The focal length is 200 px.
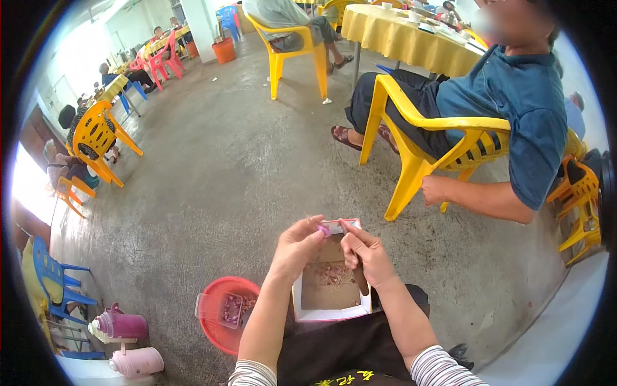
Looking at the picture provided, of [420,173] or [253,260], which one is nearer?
[420,173]

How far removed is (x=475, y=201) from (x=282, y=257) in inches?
17.05

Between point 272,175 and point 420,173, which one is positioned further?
point 272,175

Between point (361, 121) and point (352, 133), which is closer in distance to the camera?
point (361, 121)

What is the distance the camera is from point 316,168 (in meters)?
1.077

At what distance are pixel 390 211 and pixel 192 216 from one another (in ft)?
3.487

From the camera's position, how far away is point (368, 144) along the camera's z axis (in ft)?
3.011

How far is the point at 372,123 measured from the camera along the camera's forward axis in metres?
0.789

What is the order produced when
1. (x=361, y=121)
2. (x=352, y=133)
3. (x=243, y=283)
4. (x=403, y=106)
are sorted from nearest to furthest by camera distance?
(x=403, y=106) → (x=243, y=283) → (x=361, y=121) → (x=352, y=133)

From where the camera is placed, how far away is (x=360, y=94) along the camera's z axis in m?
0.744

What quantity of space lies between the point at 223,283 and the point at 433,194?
2.750 ft

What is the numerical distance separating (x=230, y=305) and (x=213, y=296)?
0.101m

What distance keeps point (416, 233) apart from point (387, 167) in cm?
40.7

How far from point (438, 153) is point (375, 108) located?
31.9cm

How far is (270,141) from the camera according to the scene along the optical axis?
118.9 centimetres

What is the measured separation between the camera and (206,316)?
0.659m

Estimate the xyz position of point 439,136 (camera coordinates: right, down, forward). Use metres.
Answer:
(0.392, -0.206, 0.503)

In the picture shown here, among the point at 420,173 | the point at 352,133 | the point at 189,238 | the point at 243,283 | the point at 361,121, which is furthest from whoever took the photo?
the point at 352,133

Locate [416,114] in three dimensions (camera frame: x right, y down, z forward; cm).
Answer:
(27.3, -23.5, 43.8)

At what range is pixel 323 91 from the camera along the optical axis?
131.7 centimetres

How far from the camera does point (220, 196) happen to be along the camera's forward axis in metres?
1.034

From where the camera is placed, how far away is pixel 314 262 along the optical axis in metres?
0.853

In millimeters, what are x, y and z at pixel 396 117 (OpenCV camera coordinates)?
(304, -312, 638)
